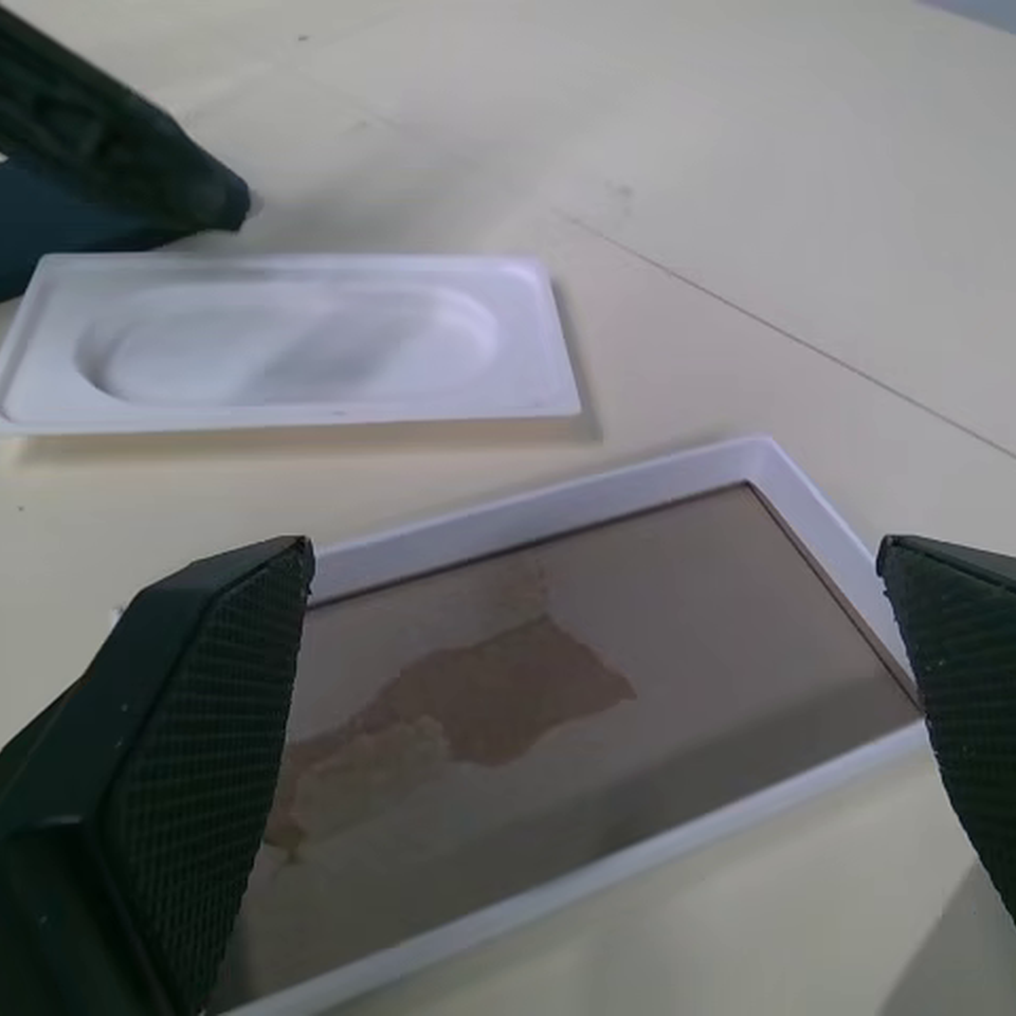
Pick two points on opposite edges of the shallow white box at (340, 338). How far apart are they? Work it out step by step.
Actual size: about 16.3 cm
Edge pixels: (5, 345), (562, 335)
Size in the image = sqrt((562 - 5)^2 + (345 - 335)^2) = 557 px
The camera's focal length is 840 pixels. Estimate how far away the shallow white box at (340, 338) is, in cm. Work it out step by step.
Depth = focal length * actual size / size in the image = 840 * 16.3 / 557 = 24.6 cm
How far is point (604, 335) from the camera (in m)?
0.276
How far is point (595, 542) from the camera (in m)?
0.218
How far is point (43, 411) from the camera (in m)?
0.225
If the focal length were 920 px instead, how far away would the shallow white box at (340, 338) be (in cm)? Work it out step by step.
Depth = focal length * actual size / size in the image = 920 * 16.3 / 557 = 26.9 cm
